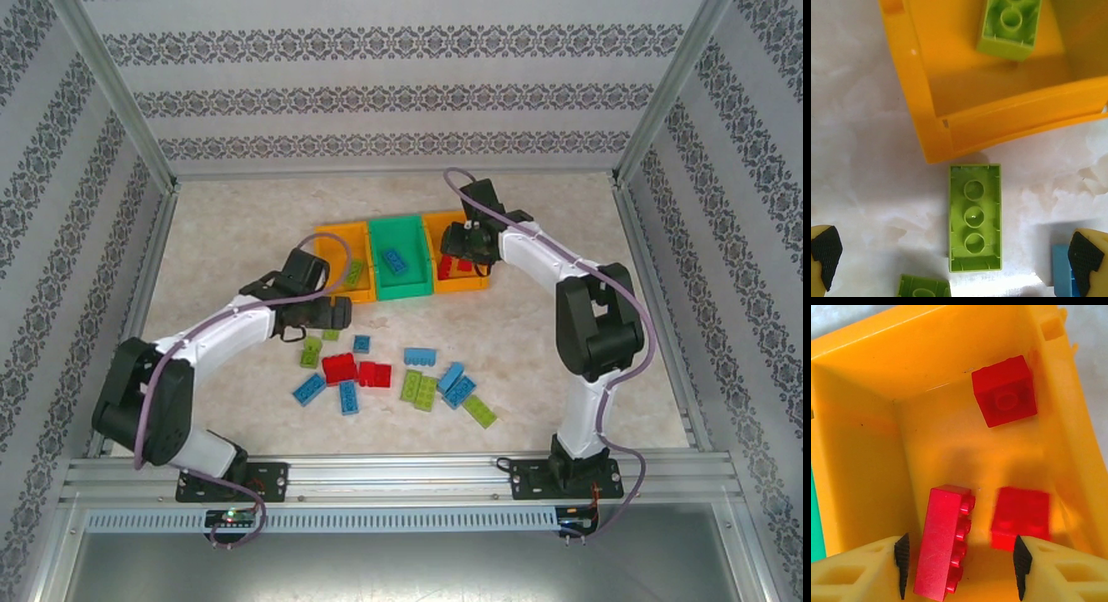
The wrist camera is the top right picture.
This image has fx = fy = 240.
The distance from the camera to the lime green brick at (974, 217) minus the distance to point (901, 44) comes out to 69 millimeters.
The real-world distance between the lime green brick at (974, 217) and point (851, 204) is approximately 76 millimeters.
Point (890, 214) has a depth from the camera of 152 millimeters.
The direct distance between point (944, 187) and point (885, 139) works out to 48 millimeters.
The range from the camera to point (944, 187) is 157 millimeters.
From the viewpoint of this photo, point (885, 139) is 153 millimeters away.
